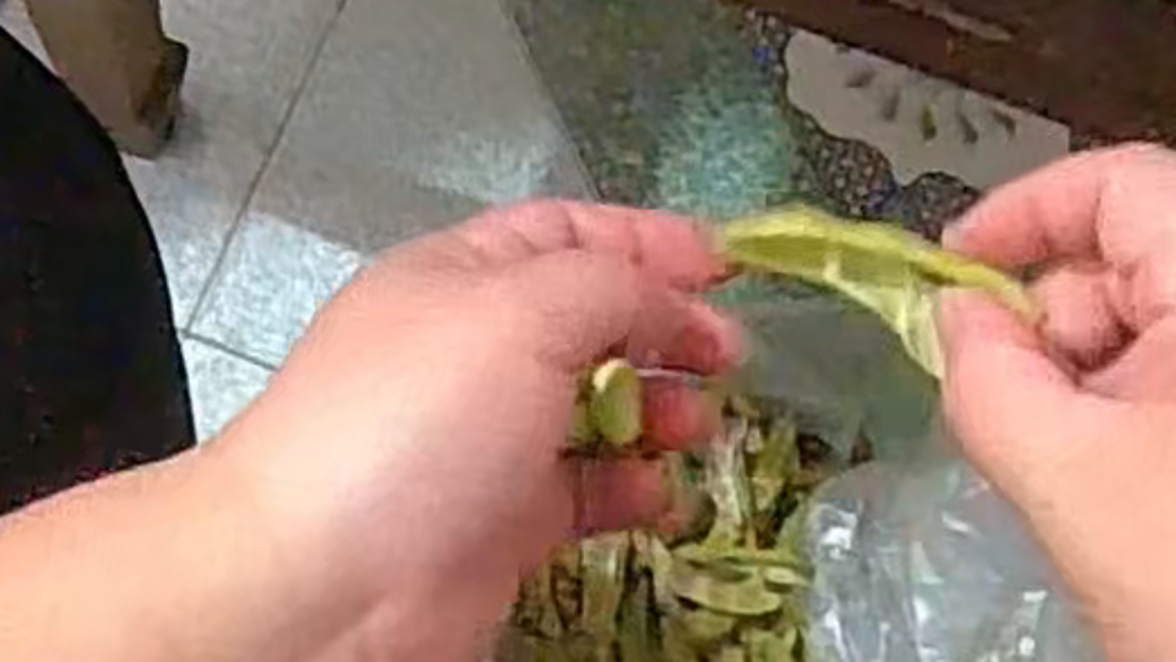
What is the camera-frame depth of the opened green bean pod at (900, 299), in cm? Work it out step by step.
Edge pixels: (717, 229), (1035, 313)
Physical span across the line of sight ≈ 6.4 cm
Span in pixels = √((1035 - 717)² + (313 - 229)²) = 329 px
Focal length ≈ 1500 px
Depth = focal length × physical span / span in pixels = 1500 × 6.4 / 329 = 29.2 cm
